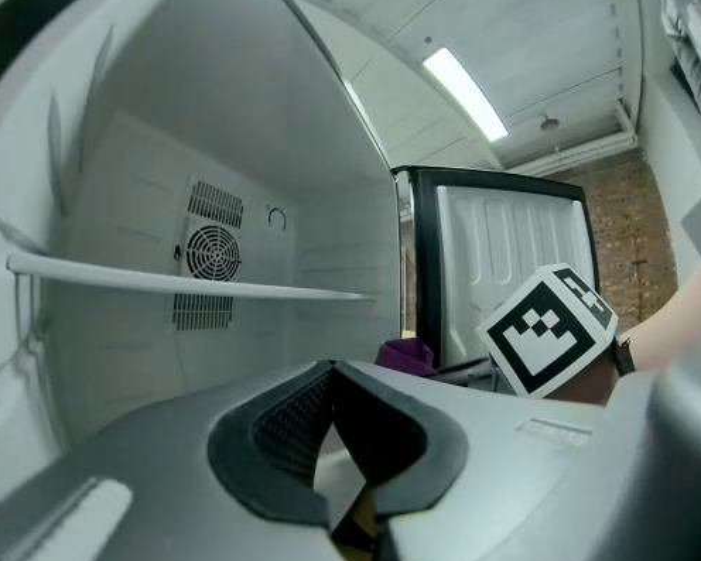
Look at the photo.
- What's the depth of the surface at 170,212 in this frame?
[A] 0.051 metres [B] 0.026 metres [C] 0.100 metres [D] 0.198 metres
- [D] 0.198 metres
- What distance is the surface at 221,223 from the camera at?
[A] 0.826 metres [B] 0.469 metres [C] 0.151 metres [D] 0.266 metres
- [D] 0.266 metres
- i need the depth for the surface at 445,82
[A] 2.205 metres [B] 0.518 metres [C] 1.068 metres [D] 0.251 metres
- [C] 1.068 metres
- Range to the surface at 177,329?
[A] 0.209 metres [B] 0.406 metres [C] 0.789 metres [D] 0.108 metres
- [A] 0.209 metres
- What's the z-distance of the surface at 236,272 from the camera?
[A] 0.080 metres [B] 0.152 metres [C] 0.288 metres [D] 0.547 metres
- [C] 0.288 metres
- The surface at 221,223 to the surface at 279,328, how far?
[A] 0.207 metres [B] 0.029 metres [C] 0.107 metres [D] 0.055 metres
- [A] 0.207 metres
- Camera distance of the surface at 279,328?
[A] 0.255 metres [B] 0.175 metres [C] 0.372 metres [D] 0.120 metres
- [C] 0.372 metres
